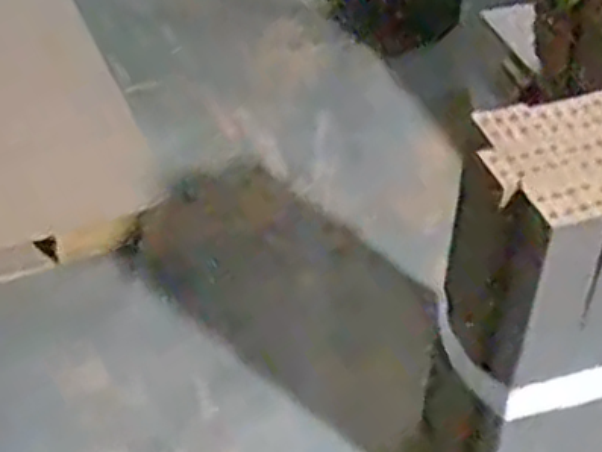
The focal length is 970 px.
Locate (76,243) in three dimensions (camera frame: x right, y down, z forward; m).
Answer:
(-0.326, 0.024, 1.435)

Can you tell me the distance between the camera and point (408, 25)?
170.0 cm

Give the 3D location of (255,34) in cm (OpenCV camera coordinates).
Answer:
(-8.1, -34.0, 170.5)

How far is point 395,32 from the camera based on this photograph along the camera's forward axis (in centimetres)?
173.4

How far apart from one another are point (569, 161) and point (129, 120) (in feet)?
2.725

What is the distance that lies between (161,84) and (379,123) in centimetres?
38.8

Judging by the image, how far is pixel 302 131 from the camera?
1.689 meters

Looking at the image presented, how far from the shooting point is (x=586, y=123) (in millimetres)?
910

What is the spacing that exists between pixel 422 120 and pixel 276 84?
266 mm

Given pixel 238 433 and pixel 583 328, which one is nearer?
pixel 583 328

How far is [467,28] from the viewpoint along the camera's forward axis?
168.4 cm

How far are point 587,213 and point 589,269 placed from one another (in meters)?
0.072

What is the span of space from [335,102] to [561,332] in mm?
859

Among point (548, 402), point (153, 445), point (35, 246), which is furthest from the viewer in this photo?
point (35, 246)

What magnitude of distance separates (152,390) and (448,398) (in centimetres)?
35.6

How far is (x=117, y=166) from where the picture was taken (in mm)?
1615

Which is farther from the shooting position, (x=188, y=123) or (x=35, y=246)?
(x=188, y=123)

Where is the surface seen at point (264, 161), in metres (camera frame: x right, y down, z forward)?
(-0.061, -0.110, 1.649)

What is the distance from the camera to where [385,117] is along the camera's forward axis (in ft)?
5.634

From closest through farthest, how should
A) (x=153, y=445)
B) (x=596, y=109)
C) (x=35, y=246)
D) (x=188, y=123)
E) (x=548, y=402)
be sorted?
(x=596, y=109), (x=548, y=402), (x=153, y=445), (x=35, y=246), (x=188, y=123)

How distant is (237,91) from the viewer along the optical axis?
1.711 m

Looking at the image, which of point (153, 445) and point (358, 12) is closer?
point (153, 445)

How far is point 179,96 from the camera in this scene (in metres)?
1.662
